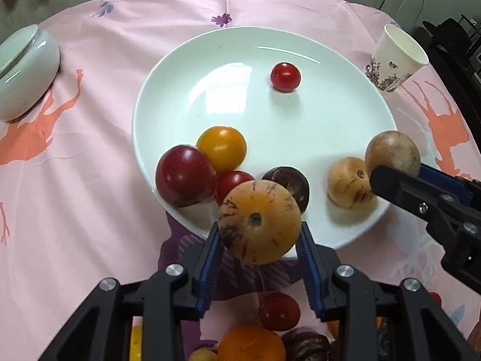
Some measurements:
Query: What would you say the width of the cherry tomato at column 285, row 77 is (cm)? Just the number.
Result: 3.3
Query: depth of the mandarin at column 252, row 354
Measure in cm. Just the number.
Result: 11.0
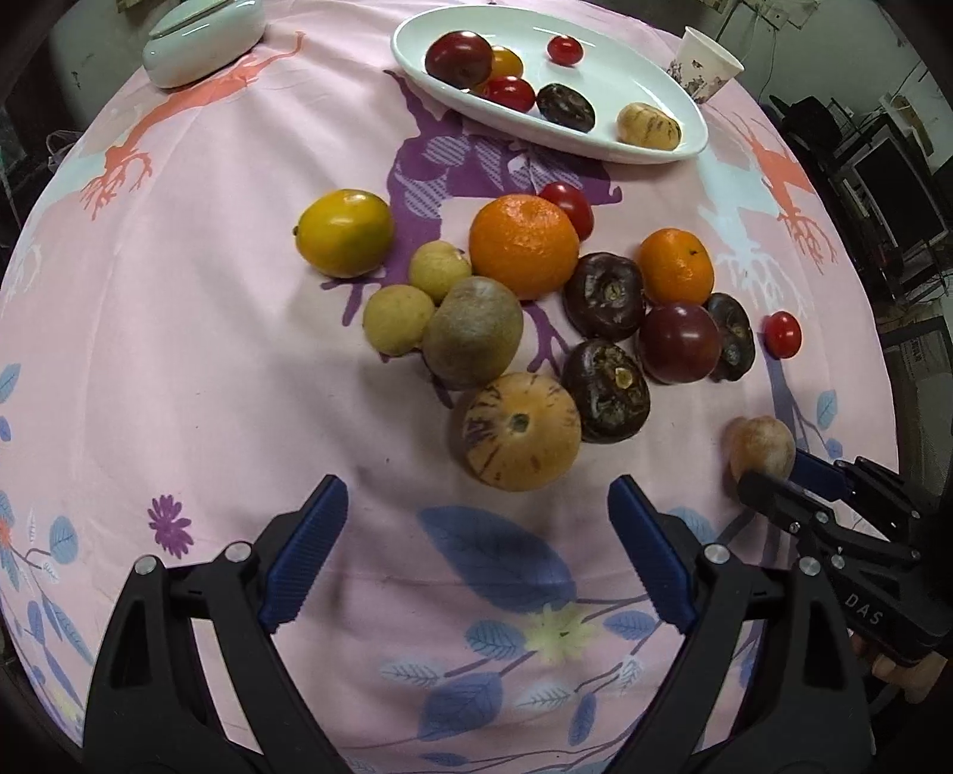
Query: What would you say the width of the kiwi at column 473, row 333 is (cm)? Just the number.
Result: 3.3
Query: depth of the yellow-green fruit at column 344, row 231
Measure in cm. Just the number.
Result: 12.8
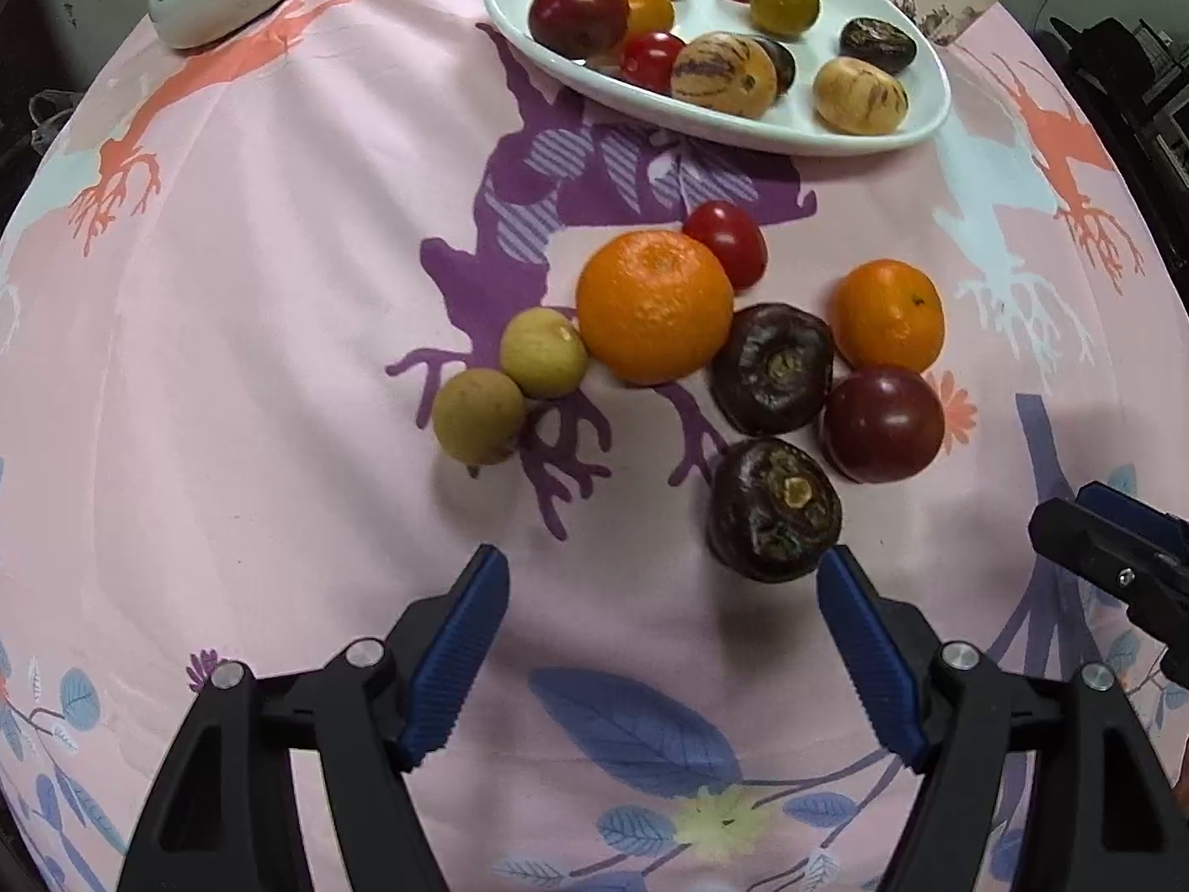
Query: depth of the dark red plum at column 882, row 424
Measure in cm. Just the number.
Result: 14.4
